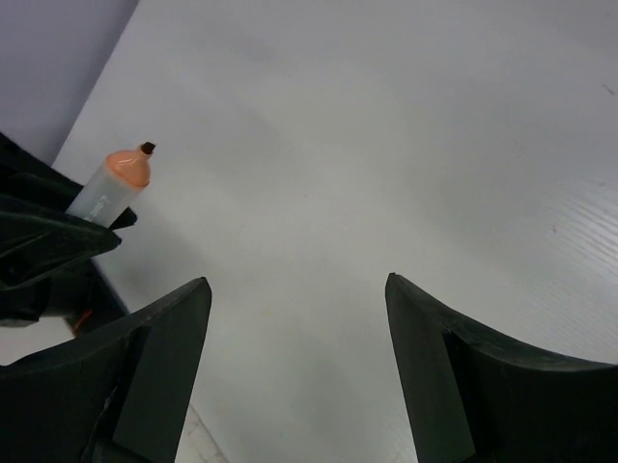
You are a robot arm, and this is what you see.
how far away is pixel (32, 72) from the camera in this shot
In inches, please. Round it. ~23 inches.
Can you tell if pixel (416, 384) is closer to the camera than pixel (303, 77)? Yep.
what depth is pixel (409, 54) at
In inches, please. Round it. ~14 inches.
If you measured straight from pixel (32, 72) to pixel (373, 207) with a ruler, what would you get? In inches, please. Round it. ~23 inches.
Range to pixel (373, 207)? In inches, please. Round it. ~14 inches.
Which is farther from the spot the photo was taken from, pixel (384, 381) or pixel (351, 149)? Pixel (351, 149).
